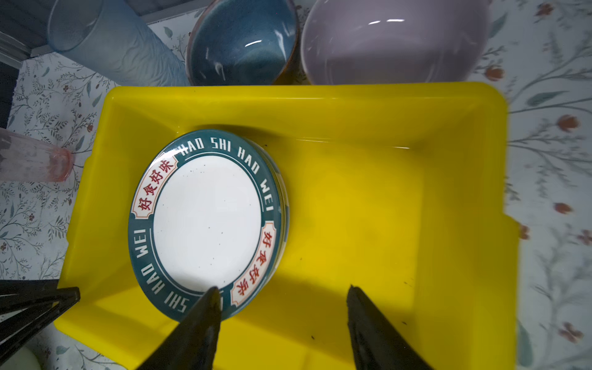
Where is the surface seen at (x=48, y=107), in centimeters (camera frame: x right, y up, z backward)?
(-50.1, 14.5, -43.9)

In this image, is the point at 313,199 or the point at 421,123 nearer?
the point at 421,123

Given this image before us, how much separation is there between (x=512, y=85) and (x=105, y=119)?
0.429 meters

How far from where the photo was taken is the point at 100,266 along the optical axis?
9.54 inches

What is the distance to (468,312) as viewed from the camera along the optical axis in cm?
12.8

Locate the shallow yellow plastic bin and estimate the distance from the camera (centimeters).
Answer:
(416, 224), 21.2 centimeters

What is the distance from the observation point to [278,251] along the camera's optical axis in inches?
7.87

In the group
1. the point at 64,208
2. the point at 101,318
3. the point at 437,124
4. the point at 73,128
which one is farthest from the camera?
the point at 73,128

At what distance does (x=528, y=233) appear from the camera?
189 millimetres

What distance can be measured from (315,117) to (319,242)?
128 millimetres

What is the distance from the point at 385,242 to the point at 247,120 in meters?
0.191

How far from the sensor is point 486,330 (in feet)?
0.390

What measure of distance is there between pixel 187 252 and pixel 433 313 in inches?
9.67

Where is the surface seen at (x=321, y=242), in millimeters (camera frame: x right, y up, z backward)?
(41, -66, -234)

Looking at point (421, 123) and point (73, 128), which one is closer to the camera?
point (421, 123)

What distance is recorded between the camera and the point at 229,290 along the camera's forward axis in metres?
0.215

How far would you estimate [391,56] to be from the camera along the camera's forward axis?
0.814ft

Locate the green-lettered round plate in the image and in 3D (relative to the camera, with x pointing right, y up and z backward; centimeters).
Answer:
[208, 220], at (-8.7, -4.4, -23.8)

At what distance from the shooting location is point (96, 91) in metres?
0.400
